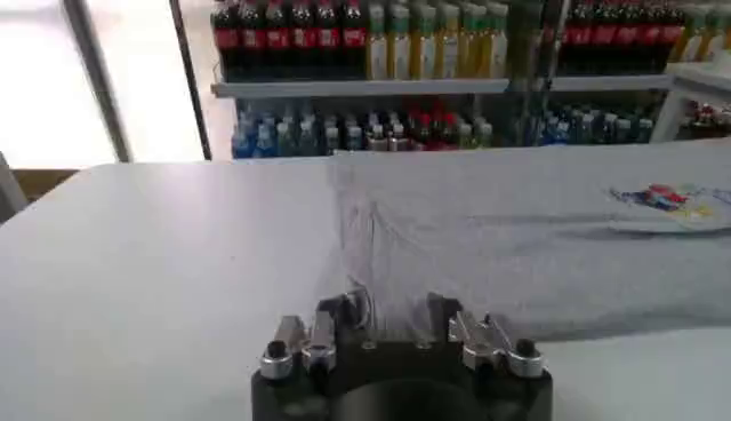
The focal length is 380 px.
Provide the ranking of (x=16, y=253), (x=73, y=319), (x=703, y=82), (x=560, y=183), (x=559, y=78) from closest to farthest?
(x=73, y=319)
(x=16, y=253)
(x=560, y=183)
(x=703, y=82)
(x=559, y=78)

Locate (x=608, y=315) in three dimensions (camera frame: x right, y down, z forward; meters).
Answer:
(0.147, 0.061, 0.228)

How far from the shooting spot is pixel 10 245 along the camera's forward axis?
0.951 ft

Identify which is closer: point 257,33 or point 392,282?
point 392,282

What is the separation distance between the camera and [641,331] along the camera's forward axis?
0.218m

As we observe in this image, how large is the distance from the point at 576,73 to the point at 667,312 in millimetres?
1165

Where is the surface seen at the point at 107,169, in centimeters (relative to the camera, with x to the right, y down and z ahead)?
(-28.6, -5.0, 41.3)

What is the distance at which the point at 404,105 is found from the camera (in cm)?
134.0

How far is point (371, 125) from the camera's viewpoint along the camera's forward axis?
1252 mm

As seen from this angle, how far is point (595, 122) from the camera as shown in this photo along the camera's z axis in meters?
1.262

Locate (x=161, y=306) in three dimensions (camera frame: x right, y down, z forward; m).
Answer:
(-0.128, 0.057, 0.235)

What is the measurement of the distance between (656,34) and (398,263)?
1358mm

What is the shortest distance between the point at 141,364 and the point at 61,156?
214.6 cm

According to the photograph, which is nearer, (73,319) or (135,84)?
(73,319)

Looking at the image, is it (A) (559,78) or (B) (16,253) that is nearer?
(B) (16,253)

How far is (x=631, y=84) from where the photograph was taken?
1.162m

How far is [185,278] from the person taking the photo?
0.844 ft

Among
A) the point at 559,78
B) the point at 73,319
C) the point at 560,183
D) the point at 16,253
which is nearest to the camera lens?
the point at 73,319

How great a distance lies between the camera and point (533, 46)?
1036 mm

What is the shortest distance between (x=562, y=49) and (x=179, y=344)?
131.9cm

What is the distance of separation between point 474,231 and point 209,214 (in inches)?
8.98

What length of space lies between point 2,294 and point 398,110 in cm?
124.4

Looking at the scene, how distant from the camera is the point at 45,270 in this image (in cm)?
26.4
